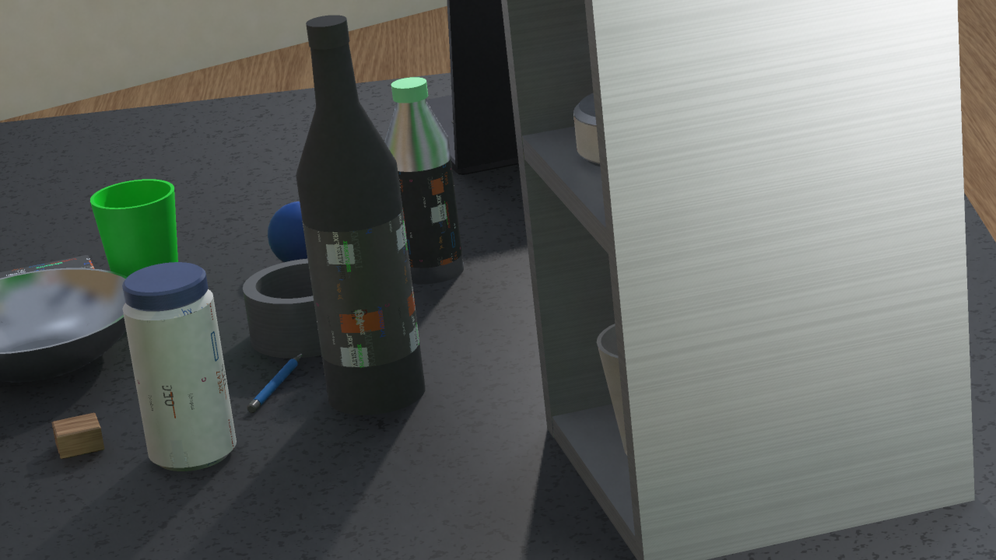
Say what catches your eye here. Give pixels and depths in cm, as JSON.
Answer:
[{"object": "block", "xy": [78, 435], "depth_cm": 183.5}, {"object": "bottle", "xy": [425, 184], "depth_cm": 205.7}]

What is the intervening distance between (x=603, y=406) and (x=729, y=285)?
0.923 feet

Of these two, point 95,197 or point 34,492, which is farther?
point 95,197

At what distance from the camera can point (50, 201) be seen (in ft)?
7.870

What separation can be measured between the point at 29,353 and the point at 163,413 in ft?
0.652

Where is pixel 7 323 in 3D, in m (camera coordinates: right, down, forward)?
(-0.416, 0.037, 2.066)

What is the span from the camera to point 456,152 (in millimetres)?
2326

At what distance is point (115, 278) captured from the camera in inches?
81.01

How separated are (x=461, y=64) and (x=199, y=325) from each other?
1.946ft

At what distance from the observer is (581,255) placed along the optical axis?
1.740 meters

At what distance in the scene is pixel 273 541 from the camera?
5.506ft

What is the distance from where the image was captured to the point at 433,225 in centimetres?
207.2

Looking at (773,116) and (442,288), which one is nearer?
(773,116)

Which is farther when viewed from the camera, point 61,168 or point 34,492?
point 61,168

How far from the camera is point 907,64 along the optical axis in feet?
4.940

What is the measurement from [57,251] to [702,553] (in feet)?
2.918

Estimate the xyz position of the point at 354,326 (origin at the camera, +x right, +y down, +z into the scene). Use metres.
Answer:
(-0.108, 0.035, 1.827)

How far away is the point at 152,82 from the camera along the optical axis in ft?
16.231
